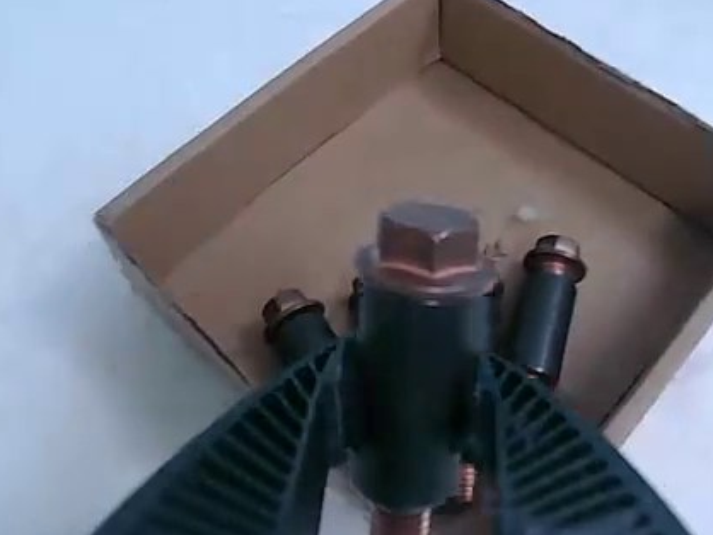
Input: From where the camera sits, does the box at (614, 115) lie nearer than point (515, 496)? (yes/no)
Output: no
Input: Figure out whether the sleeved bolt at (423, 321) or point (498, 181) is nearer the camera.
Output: sleeved bolt at (423, 321)
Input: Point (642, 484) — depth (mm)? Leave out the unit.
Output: 92
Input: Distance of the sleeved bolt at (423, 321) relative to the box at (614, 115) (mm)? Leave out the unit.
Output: 193
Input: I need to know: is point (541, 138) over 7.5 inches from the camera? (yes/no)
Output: yes
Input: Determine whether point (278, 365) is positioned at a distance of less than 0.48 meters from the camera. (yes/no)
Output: yes
